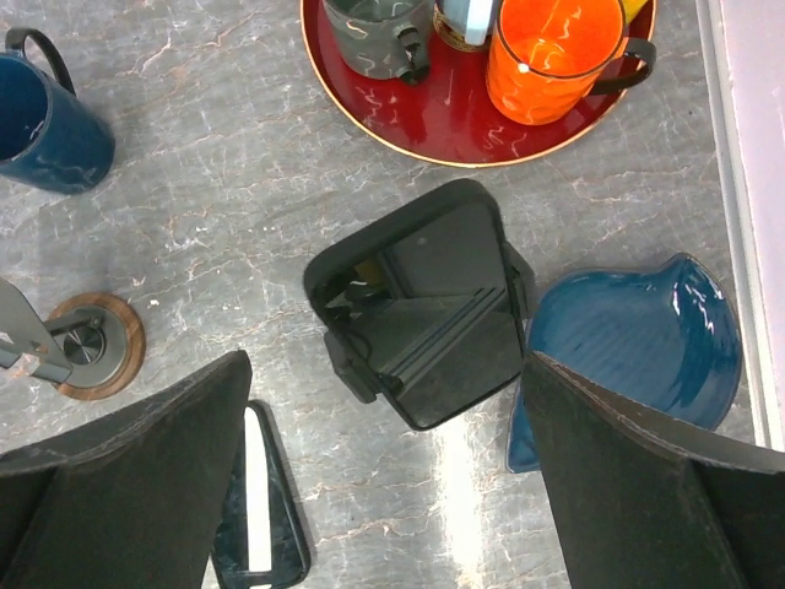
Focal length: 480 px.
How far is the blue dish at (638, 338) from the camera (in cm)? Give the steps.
True size ~ 15.0 cm
Opposite edges: (561, 278), (741, 368)
Size in pixels = sqrt((741 - 561)**2 + (368 - 278)**2) = 201 px
Distance from the camera = focal length * true size / size in pixels = 480 * 15.0 / 201 = 35.8 cm
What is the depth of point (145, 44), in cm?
44.5
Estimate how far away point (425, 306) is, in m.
0.19
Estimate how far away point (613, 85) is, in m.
0.38
